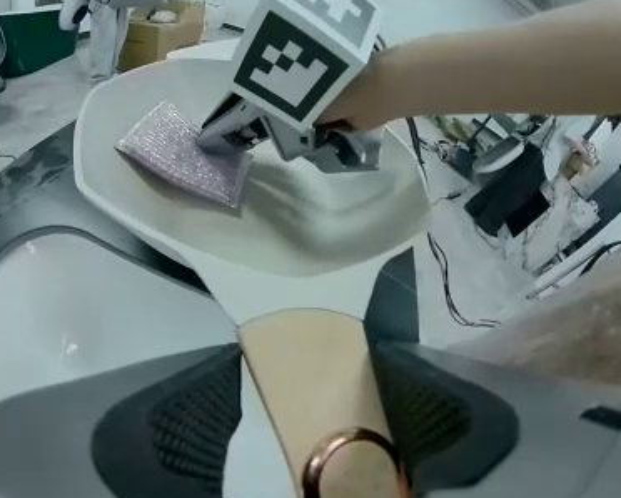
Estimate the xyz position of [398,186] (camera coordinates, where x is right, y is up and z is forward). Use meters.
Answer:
(0.093, 0.065, 0.252)

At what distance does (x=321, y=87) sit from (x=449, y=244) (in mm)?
1911

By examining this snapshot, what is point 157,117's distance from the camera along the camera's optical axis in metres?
0.215

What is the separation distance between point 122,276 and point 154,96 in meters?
0.189

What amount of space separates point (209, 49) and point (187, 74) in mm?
1200

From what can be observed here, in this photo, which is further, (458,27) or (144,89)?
(458,27)

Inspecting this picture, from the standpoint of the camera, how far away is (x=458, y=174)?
2613 millimetres

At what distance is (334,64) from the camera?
0.376ft

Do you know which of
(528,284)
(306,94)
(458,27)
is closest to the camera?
(306,94)

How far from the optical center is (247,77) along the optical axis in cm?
12.8

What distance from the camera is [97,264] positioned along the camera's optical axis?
0.182 meters

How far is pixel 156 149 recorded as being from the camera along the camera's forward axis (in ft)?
0.703

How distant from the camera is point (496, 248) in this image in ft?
6.471

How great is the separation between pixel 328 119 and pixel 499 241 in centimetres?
255.2

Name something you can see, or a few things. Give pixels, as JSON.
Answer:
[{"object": "tan handle", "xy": [311, 381]}]

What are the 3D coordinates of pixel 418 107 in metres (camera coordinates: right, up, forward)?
(0.073, 0.094, 0.145)

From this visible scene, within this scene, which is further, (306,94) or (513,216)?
(513,216)

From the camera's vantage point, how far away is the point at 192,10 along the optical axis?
1.641 m
